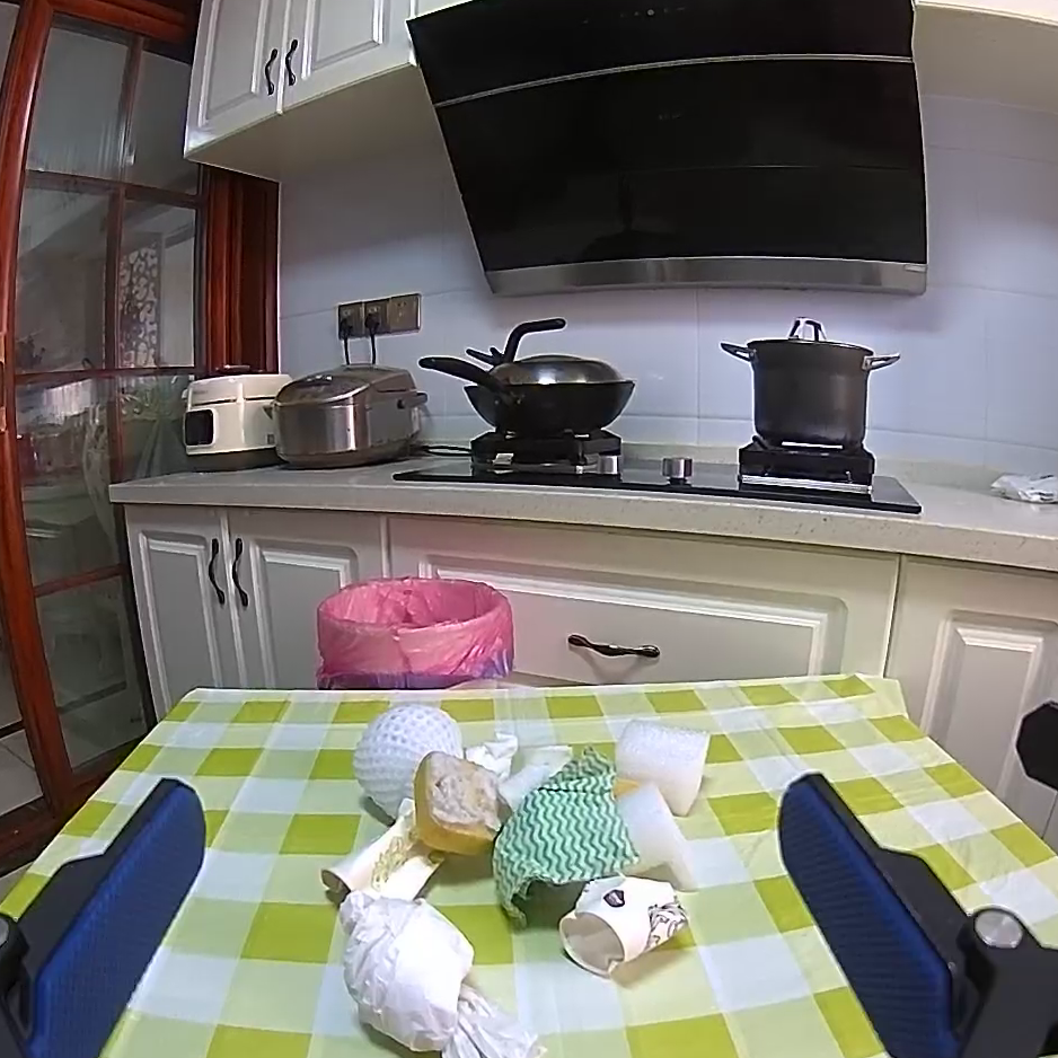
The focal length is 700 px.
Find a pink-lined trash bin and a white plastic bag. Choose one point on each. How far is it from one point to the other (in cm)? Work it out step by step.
Pink-lined trash bin: at (391, 649), depth: about 78.1 cm
White plastic bag: at (404, 954), depth: about 30.7 cm
Gap in the image plane: about 13.3 cm
Depth gap = 78.1 - 30.7 = 47.4 cm
Distance = sqrt(gap in the image plane^2 + depth gap^2) = sqrt(13.3^2 + 47.4^2) = 49.2 cm
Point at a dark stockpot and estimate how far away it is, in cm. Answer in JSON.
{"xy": [805, 385], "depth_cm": 91.2}
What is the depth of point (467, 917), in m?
0.41
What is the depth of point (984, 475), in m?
1.09
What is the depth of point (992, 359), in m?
1.04
